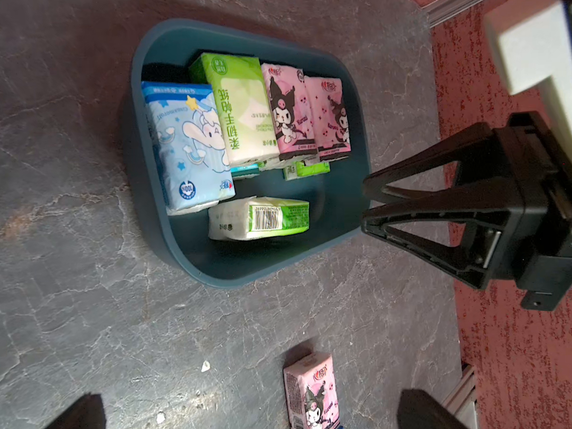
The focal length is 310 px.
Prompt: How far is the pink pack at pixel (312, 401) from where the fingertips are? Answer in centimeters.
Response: approx. 24.4 centimeters

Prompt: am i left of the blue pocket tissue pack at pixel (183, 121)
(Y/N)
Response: N

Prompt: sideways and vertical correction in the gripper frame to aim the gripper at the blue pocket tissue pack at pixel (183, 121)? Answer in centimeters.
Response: 4.2 centimeters to the left, 5.8 centimeters up

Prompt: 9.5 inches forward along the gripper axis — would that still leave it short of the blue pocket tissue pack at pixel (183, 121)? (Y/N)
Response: N

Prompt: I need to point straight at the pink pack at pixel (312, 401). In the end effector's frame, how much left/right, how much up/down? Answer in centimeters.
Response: 6.0 centimeters to the right, 19.0 centimeters down

